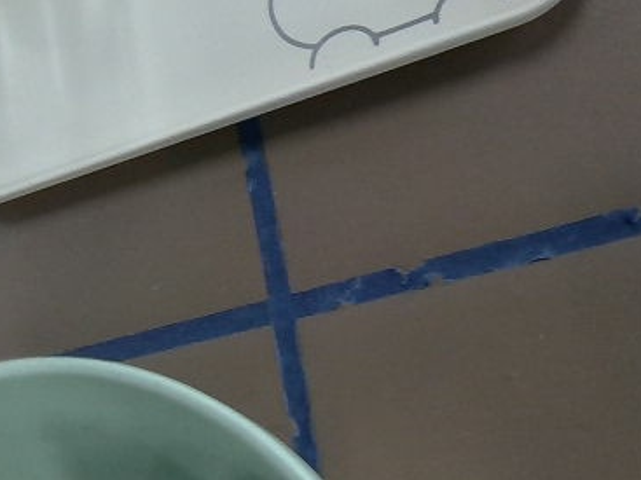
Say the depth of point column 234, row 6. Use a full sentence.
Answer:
Point column 234, row 6 lies at roughly 33.3 centimeters from the camera.
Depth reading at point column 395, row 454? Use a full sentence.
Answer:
Relative to the camera, point column 395, row 454 sits at a depth of 28.6 centimeters.
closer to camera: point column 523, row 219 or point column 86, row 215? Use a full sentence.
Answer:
In the comparison between point column 523, row 219 and point column 86, row 215, the closer to the camera is point column 523, row 219.
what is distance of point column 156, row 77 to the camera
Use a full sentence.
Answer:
Along the camera's viewing axis, point column 156, row 77 is 34.4 centimeters out.
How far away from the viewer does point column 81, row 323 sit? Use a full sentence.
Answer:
Point column 81, row 323 lies at roughly 34.8 centimeters from the camera.
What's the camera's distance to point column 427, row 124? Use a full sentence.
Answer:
Point column 427, row 124 is at a depth of 29.6 centimeters.
